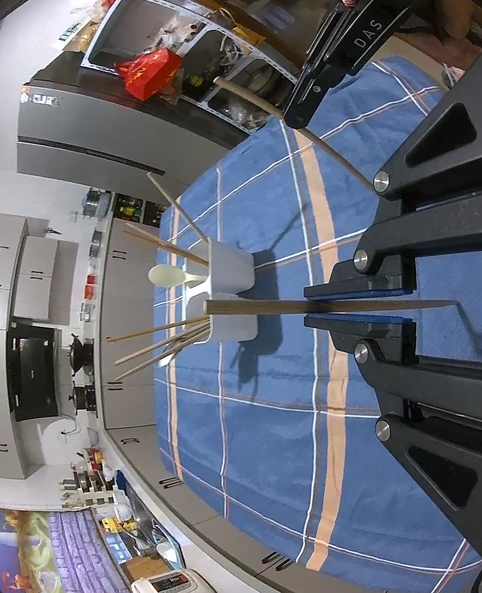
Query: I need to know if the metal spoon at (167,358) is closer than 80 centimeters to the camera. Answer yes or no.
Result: Yes
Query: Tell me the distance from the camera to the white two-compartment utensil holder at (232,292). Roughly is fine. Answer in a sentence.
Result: In camera coordinates, the white two-compartment utensil holder at (232,292) has a depth of 38 centimeters.
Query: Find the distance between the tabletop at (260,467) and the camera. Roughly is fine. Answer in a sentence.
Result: From the viewpoint of this photo, the tabletop at (260,467) is 34 centimeters away.
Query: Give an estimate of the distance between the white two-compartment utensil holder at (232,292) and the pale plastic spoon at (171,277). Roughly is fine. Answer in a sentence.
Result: The real-world distance between the white two-compartment utensil holder at (232,292) and the pale plastic spoon at (171,277) is approximately 10 centimeters.
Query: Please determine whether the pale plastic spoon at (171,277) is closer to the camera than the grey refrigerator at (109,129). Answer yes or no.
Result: Yes
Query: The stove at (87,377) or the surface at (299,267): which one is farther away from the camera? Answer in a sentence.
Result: Checking the stove at (87,377) against the surface at (299,267), the farther from the camera turns out to be the stove at (87,377).
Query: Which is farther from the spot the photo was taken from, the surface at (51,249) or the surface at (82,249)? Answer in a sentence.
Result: For the surface at (51,249) versus the surface at (82,249), the deeper object is the surface at (82,249).
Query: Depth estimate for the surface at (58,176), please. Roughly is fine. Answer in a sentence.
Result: The camera's distance to the surface at (58,176) comes out to 143 centimeters.
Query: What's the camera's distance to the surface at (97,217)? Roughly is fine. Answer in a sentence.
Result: The surface at (97,217) lies at roughly 252 centimeters from the camera.
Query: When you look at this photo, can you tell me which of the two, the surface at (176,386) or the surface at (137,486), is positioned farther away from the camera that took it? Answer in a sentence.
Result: As for the surface at (176,386) and the surface at (137,486), the farther away is the surface at (137,486).
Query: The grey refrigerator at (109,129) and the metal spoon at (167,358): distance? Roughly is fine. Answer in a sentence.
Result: The Euclidean distance from the grey refrigerator at (109,129) to the metal spoon at (167,358) measures 157 centimeters.
